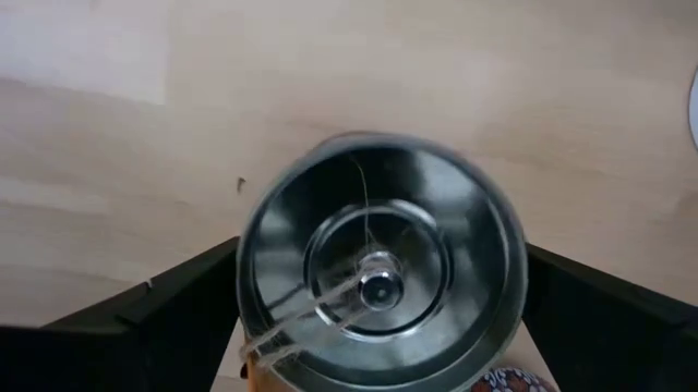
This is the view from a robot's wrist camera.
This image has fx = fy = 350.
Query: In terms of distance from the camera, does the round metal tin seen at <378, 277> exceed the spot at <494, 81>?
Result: nope
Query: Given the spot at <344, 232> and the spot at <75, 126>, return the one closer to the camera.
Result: That would be the spot at <344, 232>.
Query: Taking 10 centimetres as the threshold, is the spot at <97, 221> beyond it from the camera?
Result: yep
